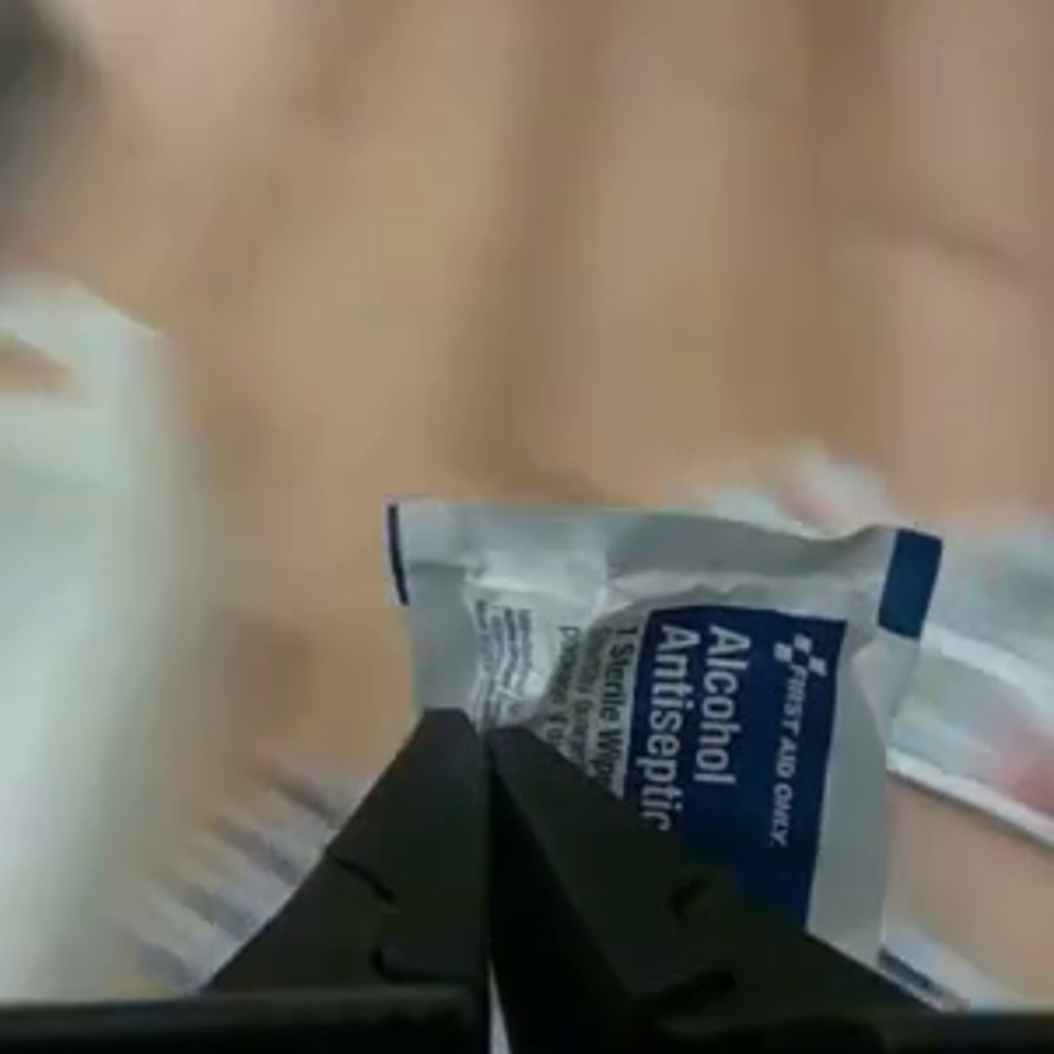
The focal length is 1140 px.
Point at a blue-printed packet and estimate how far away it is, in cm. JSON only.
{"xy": [688, 639], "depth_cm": 10.8}
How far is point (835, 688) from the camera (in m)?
0.107
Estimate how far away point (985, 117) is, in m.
0.294
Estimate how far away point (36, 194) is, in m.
0.386
